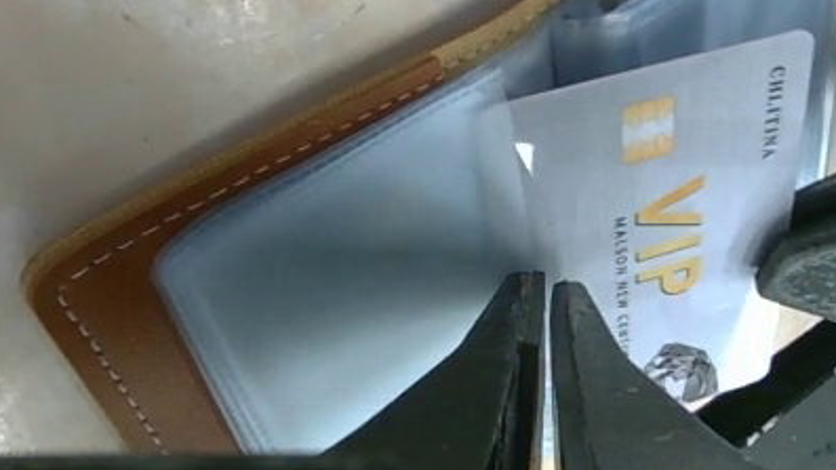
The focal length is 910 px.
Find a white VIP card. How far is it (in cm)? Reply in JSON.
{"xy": [660, 148], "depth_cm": 14.7}
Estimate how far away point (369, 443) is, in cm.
8.2
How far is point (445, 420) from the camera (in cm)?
8.6
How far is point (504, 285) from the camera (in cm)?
13.8
